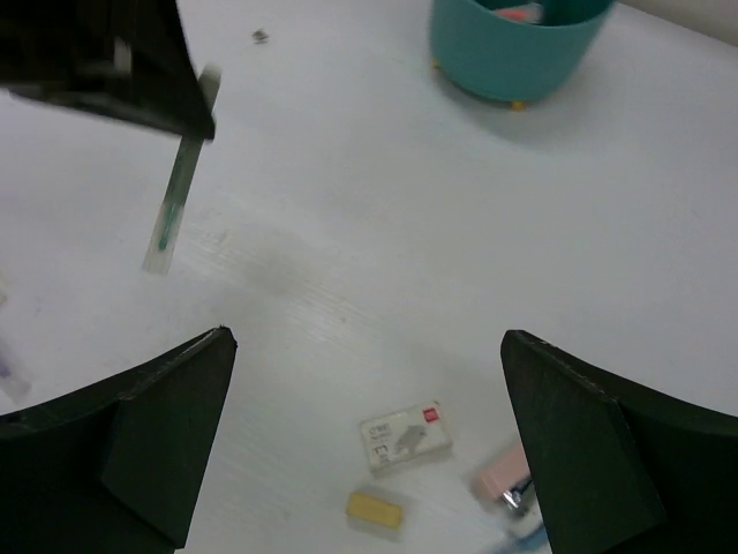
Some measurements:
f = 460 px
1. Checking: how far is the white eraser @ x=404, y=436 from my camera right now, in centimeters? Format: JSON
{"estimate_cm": 28.6}
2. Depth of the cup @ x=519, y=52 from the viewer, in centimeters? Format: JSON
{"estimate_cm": 35.8}
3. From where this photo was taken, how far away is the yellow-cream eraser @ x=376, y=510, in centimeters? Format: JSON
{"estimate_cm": 26.6}
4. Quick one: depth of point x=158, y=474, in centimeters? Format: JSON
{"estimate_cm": 9.9}
